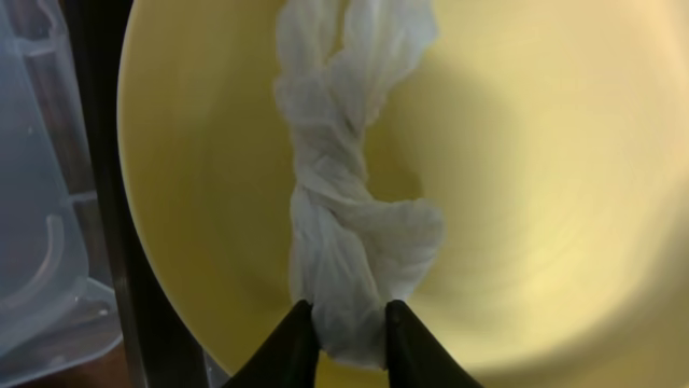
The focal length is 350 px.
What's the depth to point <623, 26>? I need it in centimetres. 10.9 centimetres
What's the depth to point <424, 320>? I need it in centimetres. 11.2 centimetres
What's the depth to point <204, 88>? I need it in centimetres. 9.2 centimetres
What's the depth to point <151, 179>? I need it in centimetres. 8.8 centimetres
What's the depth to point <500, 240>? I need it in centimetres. 11.4 centimetres
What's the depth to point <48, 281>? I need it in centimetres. 10.2 centimetres
